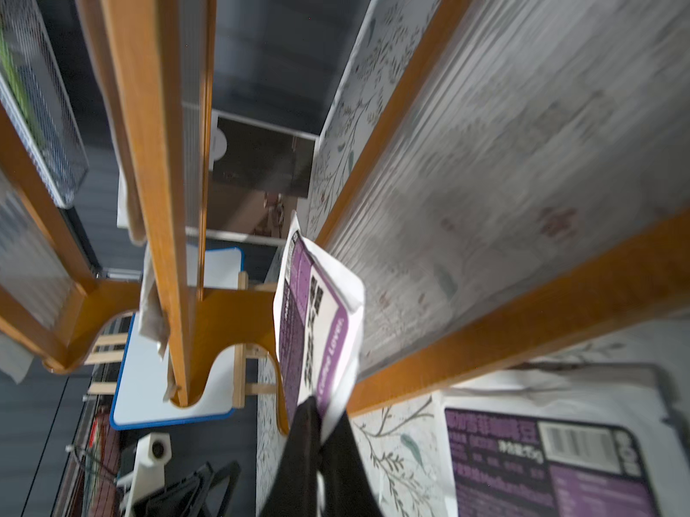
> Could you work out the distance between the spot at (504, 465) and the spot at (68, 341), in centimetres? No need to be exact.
43cm
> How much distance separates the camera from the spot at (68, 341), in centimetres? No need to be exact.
31cm
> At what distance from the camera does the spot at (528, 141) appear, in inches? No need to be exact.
6in
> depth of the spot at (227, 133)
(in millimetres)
402mm
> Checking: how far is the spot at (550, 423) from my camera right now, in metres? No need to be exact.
0.12m
